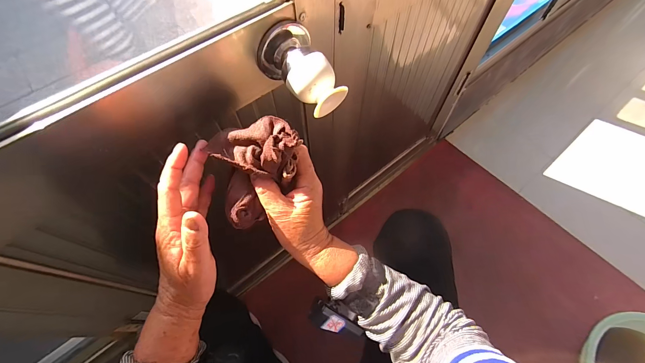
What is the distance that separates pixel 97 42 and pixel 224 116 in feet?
1.227

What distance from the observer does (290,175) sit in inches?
12.39

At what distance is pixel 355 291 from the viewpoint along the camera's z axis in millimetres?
337

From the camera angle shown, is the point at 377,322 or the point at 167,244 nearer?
the point at 167,244

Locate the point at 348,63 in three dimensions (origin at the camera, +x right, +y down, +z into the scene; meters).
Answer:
(0.042, -0.189, 0.465)

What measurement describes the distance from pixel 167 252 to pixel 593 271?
130.7 centimetres

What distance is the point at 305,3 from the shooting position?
0.336m

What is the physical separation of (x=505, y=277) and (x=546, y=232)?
0.749 feet

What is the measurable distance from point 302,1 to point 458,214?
3.085ft

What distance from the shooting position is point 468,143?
1.836 metres

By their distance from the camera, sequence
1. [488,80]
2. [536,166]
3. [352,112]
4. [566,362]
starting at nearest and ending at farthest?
[352,112], [566,362], [488,80], [536,166]

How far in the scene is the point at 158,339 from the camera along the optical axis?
0.273 meters

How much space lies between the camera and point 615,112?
4.632 feet

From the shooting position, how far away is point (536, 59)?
146.0 centimetres

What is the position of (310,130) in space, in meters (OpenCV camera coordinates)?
(-0.022, -0.093, 0.537)

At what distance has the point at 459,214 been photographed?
1.051m

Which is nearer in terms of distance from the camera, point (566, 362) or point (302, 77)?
point (302, 77)

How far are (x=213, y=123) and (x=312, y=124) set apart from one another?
0.193 metres

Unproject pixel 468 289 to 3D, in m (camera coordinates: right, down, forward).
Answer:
(0.520, 0.387, 1.036)

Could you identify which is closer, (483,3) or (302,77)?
(302,77)

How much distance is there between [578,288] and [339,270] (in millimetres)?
1089

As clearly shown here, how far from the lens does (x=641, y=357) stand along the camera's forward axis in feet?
2.812

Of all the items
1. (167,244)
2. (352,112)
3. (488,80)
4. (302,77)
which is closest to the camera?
(167,244)
